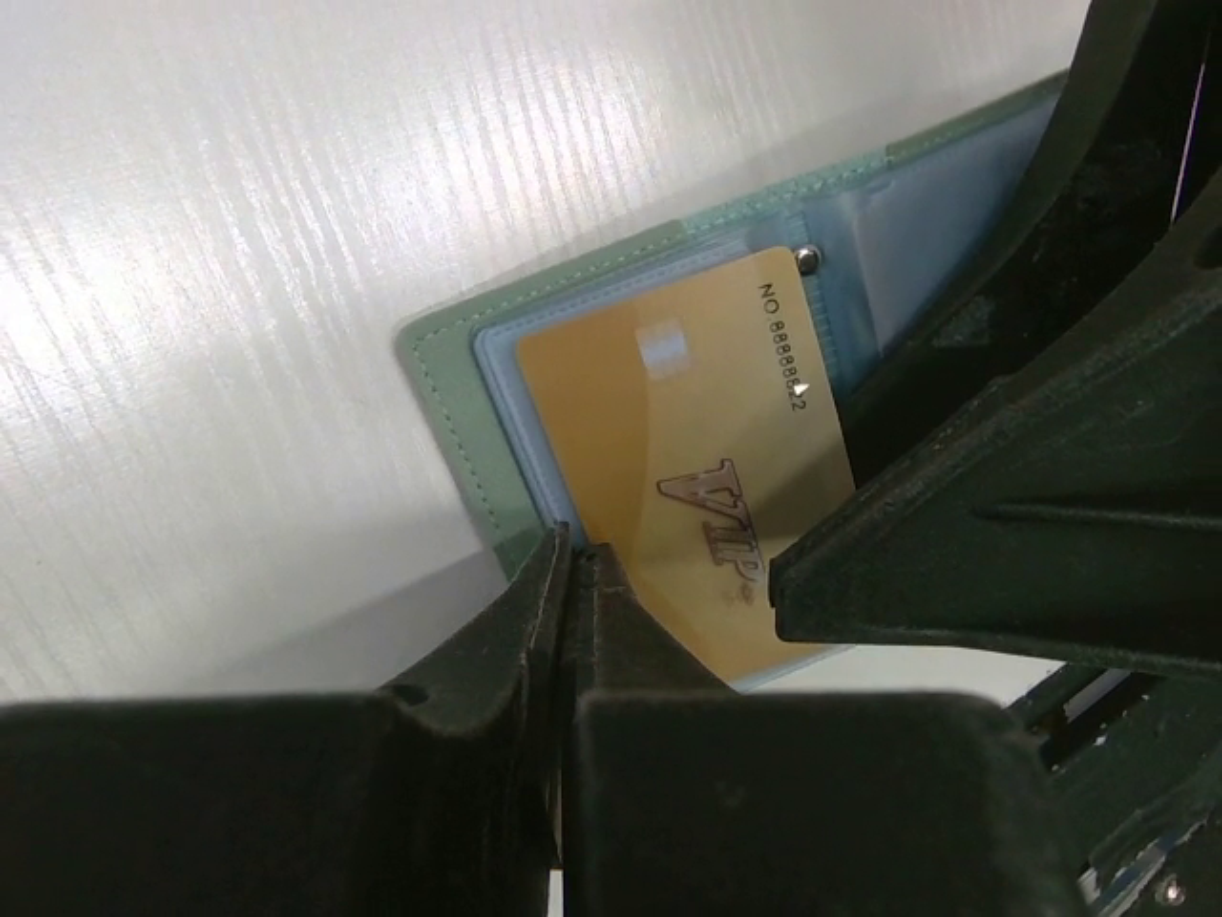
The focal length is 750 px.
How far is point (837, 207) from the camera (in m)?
0.150
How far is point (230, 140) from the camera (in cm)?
12.3
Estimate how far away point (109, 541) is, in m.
0.123
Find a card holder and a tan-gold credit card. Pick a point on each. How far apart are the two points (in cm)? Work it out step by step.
Card holder: pixel (892, 218), depth ≈ 15.1 cm
Tan-gold credit card: pixel (684, 405), depth ≈ 14.4 cm
Difference in the image plane ≈ 5.8 cm
Depth difference = 15.1 - 14.4 = 0.7 cm
Distance = √(difference in the image plane² + depth difference²) = √(5.8² + 0.7²) = 5.8 cm
